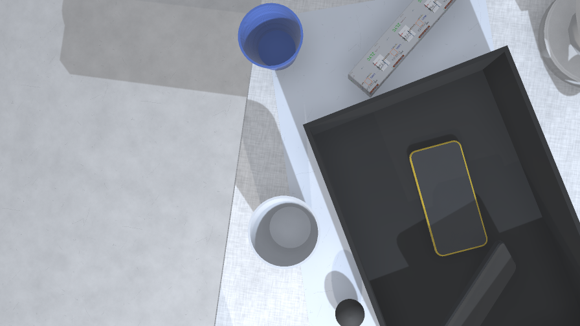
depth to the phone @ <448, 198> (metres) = 0.850
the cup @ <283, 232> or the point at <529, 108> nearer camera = point at <529, 108>
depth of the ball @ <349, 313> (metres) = 0.828
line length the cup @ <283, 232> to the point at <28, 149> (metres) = 1.086
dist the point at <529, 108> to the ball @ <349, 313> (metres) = 0.344
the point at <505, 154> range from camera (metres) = 0.854
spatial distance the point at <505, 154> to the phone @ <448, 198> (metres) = 0.099
